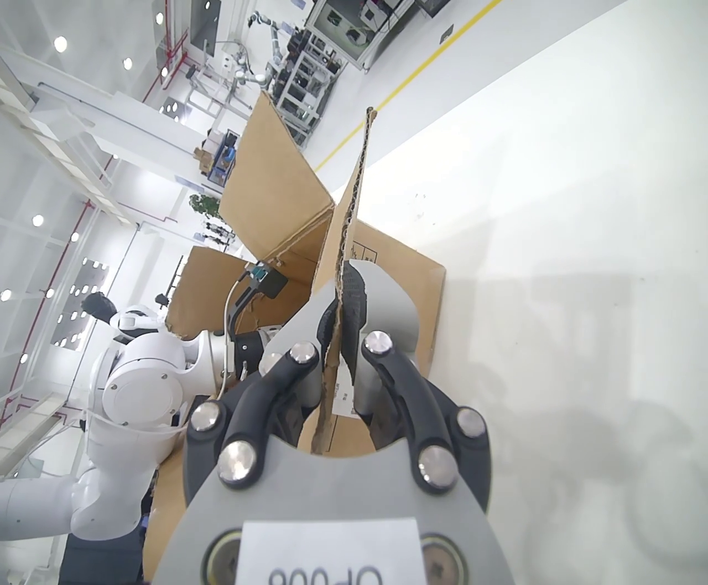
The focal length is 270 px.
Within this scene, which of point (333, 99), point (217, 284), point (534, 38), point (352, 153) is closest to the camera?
point (217, 284)

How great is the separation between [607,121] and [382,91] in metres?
2.925

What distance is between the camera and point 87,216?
6943mm

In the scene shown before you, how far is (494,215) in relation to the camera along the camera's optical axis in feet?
0.942

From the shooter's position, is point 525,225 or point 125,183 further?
point 125,183

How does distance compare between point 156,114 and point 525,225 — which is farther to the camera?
point 156,114

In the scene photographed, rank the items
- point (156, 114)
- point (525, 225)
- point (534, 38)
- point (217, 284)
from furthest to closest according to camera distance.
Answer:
point (156, 114) → point (534, 38) → point (217, 284) → point (525, 225)

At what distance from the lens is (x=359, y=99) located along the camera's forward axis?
3.076 m

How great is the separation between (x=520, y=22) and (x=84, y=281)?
386.21 inches

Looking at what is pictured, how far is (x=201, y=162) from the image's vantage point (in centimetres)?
593.3

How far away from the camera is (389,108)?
229.4cm

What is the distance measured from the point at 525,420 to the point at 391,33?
4027 mm

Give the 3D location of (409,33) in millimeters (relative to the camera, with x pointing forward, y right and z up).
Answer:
(2505, 614, 2417)

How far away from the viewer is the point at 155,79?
653.3 cm

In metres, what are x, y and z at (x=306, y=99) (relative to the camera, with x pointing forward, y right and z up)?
(4.657, -0.723, 3.176)

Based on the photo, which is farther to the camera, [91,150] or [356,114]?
[91,150]

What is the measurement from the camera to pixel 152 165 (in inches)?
227.24

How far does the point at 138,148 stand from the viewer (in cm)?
555.3

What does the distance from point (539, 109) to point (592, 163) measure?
108 mm

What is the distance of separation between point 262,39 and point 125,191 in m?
5.249

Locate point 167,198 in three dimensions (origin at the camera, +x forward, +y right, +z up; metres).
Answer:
(6.990, -4.825, 2.128)

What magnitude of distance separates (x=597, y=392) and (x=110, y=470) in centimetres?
47.6

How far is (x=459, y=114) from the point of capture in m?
0.401
